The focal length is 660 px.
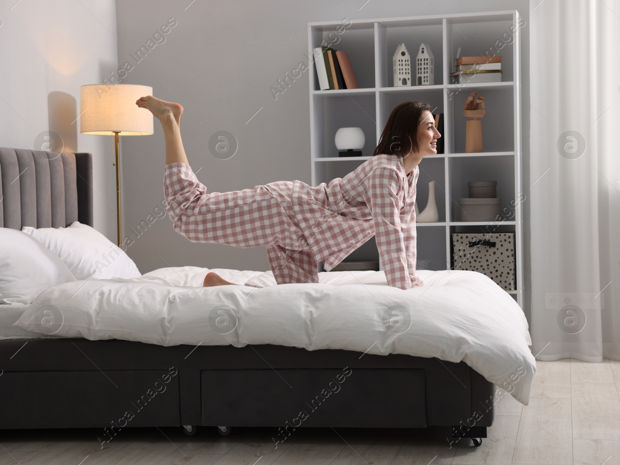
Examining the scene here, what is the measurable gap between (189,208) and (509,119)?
199 centimetres

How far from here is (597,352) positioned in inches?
132

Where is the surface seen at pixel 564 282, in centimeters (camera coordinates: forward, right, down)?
(346, 133, 26)

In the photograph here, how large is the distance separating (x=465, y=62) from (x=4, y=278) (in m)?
2.43

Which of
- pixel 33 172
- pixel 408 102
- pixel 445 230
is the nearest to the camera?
pixel 408 102

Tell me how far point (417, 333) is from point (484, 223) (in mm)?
1693

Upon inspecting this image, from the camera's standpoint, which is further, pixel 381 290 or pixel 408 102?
pixel 408 102

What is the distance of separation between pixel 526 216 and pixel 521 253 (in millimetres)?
344

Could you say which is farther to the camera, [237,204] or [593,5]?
[593,5]

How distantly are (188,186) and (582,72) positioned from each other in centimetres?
217

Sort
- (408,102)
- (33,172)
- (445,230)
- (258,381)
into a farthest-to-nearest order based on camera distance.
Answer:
(445,230) → (33,172) → (408,102) → (258,381)

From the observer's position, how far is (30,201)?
2.91m

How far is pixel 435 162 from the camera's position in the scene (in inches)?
147

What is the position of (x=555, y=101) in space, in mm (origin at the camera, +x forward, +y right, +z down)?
(3451, 1279, -684)

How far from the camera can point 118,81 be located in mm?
4110

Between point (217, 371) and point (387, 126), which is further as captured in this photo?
point (387, 126)

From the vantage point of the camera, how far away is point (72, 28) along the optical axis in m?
3.61

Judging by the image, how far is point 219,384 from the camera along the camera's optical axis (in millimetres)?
2045

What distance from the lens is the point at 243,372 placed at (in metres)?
2.03

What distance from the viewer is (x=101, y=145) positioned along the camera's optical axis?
12.9 ft

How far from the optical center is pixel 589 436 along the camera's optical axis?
213 centimetres

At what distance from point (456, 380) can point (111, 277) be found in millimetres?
1530

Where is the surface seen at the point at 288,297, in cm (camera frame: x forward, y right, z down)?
(201, -6, 20)
